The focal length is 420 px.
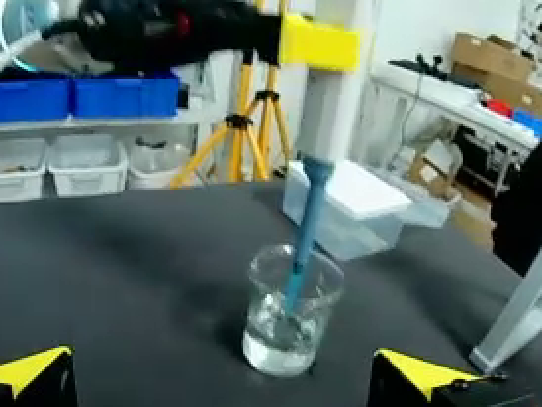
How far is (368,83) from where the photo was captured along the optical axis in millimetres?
2562

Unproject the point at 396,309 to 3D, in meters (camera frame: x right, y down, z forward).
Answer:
(0.128, 0.105, 0.399)

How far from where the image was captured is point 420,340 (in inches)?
14.26

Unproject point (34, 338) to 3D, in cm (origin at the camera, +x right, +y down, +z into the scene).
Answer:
(-18.3, 10.7, 27.6)

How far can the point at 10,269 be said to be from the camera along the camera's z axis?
0.339 meters

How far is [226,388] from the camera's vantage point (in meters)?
0.282

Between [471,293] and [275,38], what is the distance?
0.387 meters

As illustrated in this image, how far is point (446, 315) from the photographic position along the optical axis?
40.3cm

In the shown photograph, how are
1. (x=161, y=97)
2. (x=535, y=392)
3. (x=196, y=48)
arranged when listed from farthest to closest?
(x=161, y=97), (x=535, y=392), (x=196, y=48)

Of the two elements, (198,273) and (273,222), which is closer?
(198,273)

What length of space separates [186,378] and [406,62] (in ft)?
7.907

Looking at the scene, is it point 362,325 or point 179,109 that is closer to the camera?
point 362,325

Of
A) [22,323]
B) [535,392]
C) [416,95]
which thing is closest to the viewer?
[22,323]

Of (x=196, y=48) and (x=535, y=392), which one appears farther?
(x=535, y=392)

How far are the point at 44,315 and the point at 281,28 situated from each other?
0.285m

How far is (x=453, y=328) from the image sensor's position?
0.383m

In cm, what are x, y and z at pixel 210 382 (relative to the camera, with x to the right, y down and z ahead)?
(-4.2, 13.1, 28.4)

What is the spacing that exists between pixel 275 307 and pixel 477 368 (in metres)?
0.219

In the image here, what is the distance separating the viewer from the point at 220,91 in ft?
6.976

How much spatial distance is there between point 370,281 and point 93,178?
4.573ft

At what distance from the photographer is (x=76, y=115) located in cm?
142.6

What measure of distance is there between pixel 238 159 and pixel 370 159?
153.9 centimetres

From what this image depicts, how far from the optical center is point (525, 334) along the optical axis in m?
0.368
